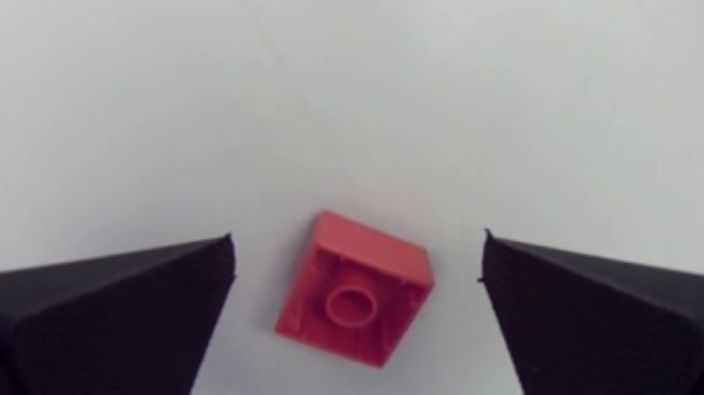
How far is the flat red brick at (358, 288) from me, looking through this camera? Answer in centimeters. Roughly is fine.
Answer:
Approximately 12 cm
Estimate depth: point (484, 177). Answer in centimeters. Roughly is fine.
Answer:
Approximately 13 cm
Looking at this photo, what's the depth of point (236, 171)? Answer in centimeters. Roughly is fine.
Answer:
Approximately 13 cm
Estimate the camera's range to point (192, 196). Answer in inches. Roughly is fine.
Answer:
Approximately 5 in
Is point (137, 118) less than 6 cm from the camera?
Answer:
No
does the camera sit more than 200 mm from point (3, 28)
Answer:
No
